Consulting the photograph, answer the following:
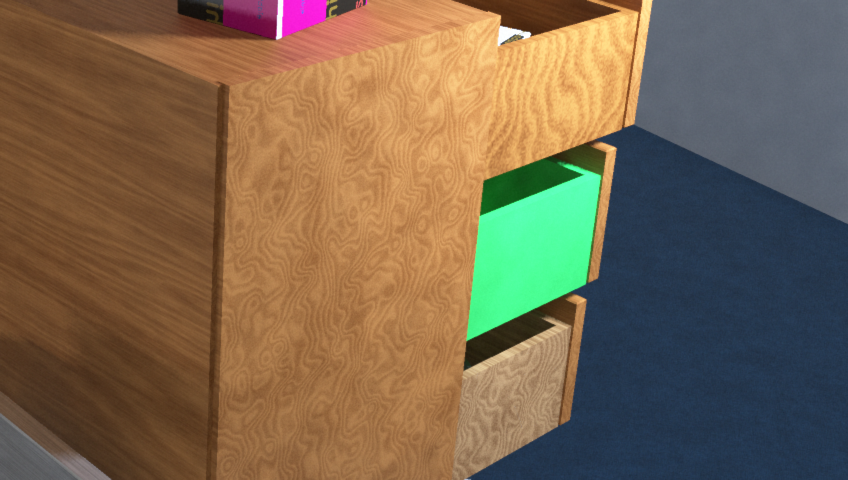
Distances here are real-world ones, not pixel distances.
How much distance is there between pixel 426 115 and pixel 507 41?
0.135m

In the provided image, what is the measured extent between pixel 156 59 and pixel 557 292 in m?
0.407

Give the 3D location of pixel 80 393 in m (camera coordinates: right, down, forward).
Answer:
(-0.205, 0.092, 0.951)

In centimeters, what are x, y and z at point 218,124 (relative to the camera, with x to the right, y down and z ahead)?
(-10.3, -5.8, 80.0)

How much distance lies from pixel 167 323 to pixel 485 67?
0.793ft

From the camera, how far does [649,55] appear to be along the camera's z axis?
14.475ft

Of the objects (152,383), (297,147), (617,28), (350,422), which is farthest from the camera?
(617,28)

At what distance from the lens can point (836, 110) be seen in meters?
3.943

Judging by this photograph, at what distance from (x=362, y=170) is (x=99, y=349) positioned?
0.616ft

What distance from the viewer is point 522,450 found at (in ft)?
9.501

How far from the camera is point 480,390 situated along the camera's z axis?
43.08 inches

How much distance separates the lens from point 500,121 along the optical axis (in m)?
1.003

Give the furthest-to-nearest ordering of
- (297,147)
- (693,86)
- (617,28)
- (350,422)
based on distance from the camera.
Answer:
(693,86) > (617,28) > (350,422) > (297,147)

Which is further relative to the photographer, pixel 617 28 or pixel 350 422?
pixel 617 28

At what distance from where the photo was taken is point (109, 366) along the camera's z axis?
3.025ft

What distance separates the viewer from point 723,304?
3.511m

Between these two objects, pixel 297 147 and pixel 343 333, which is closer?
pixel 297 147

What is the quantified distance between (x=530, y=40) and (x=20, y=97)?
1.033 ft

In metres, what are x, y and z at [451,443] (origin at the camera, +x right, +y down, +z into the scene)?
(0.018, 0.135, 1.059)

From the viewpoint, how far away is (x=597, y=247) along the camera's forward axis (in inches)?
45.04

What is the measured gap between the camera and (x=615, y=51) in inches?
42.40

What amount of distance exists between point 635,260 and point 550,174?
2.578 metres
